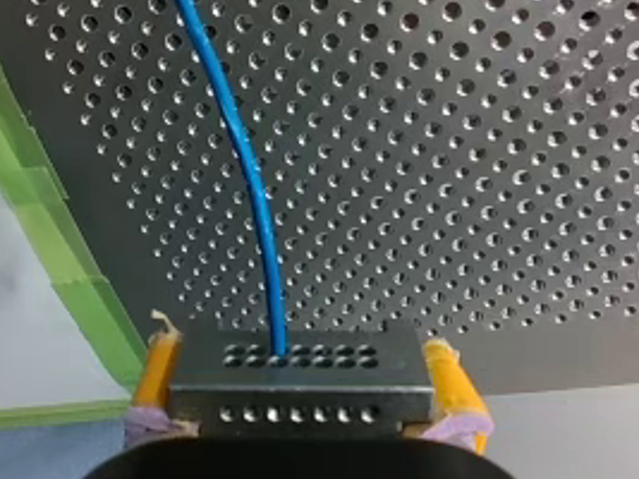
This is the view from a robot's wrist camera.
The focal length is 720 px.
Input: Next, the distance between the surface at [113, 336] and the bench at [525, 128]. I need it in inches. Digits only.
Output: 12.7
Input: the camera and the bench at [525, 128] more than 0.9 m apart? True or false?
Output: False
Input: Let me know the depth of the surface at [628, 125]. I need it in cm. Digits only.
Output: 37.5
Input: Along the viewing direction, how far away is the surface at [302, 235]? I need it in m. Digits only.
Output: 0.444
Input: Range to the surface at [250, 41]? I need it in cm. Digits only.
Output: 37.0
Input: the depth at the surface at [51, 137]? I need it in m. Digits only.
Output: 0.422
